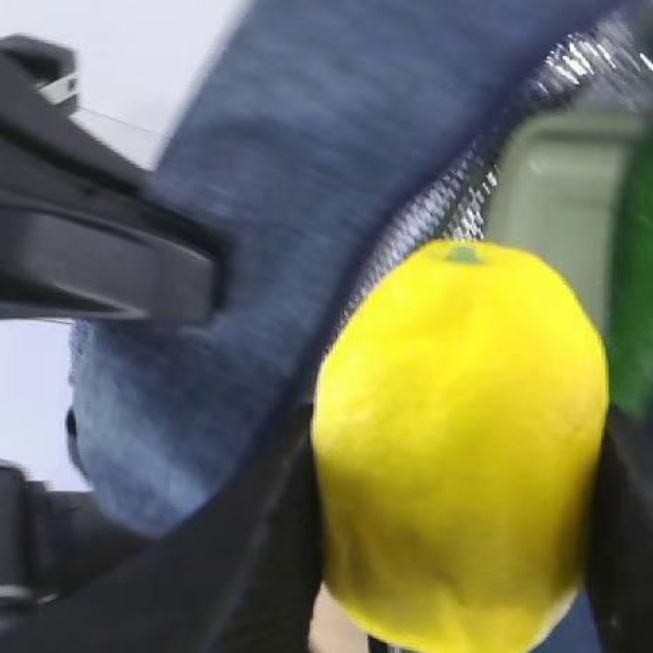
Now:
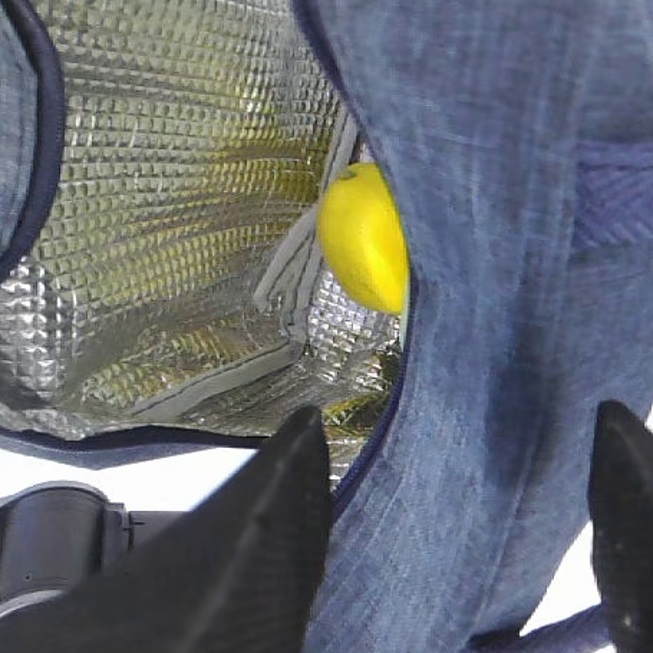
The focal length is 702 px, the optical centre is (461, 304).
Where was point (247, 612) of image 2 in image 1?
on the gripper
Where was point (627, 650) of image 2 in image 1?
on the gripper
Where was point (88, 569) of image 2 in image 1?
[18, 573]
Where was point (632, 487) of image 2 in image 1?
on the gripper
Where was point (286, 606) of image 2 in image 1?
on the gripper
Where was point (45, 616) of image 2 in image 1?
on the gripper
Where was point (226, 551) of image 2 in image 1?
on the gripper
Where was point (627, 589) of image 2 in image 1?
on the gripper
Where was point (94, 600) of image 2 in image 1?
on the gripper
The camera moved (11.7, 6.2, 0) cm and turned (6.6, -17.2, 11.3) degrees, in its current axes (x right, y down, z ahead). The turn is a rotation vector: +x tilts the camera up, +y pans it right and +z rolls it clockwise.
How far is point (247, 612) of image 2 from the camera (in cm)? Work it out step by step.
Same point in image 1: it moves with the camera, so can't triangulate
Estimated depth: about 7.7 cm
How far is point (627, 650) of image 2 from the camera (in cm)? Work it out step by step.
Same point in image 1: it moves with the camera, so can't triangulate
Estimated depth: about 9.7 cm
